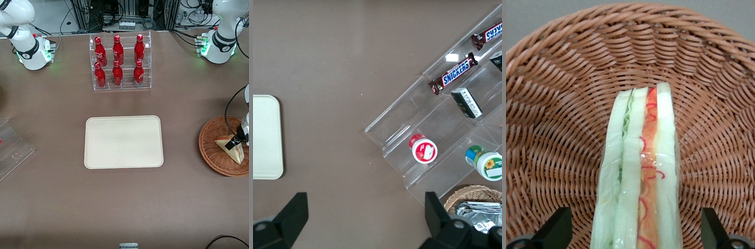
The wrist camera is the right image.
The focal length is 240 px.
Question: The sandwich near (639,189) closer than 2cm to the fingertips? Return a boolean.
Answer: false

